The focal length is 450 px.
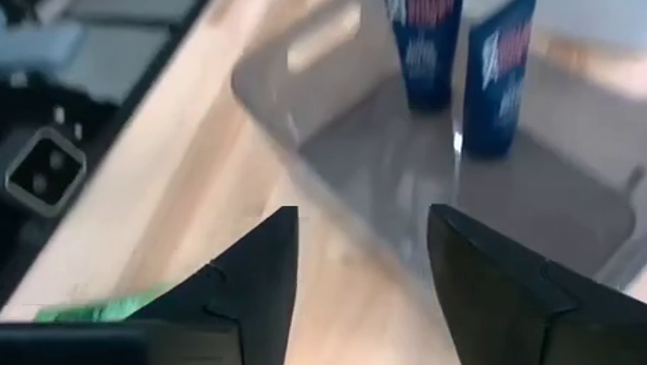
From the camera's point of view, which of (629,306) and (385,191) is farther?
(385,191)

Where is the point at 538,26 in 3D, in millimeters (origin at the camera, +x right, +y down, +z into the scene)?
(145, -105, 294)

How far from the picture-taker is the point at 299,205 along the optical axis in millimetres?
279

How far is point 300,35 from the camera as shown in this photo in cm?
24.8

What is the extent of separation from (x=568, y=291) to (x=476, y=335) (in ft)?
0.080

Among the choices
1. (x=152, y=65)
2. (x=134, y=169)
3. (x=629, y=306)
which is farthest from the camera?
(x=152, y=65)

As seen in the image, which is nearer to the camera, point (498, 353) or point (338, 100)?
point (498, 353)

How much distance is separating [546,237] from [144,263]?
231 mm

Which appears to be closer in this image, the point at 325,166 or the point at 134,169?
the point at 325,166

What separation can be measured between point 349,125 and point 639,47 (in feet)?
0.630

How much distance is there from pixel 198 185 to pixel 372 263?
0.130m

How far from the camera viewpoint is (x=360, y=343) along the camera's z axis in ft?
0.752

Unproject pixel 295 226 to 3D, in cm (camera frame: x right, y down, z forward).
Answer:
(-0.6, 0.9, 9.6)

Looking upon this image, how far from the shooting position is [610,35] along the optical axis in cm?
27.5

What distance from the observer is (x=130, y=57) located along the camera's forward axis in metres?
1.785

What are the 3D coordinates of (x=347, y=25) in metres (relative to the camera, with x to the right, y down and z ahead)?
(0.015, -0.098, 0.276)

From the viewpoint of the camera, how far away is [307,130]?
0.967 ft

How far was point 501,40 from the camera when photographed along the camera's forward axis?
7.58 inches

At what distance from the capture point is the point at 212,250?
27.5cm

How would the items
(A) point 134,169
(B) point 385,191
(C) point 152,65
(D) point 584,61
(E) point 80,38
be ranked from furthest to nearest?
(E) point 80,38 > (C) point 152,65 > (A) point 134,169 > (D) point 584,61 > (B) point 385,191

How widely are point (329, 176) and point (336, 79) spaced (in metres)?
0.062

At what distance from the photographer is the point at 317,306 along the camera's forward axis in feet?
0.799

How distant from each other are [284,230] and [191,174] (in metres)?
0.233
